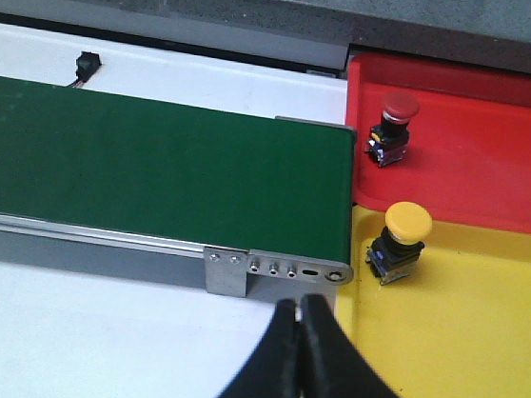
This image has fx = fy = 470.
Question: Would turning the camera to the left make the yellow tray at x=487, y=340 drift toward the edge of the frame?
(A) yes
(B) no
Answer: A

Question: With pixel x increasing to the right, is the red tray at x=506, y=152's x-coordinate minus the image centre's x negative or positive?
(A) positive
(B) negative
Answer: A

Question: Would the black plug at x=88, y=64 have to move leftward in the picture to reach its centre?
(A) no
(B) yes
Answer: A

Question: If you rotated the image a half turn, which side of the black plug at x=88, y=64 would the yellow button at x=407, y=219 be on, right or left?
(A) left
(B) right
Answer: A

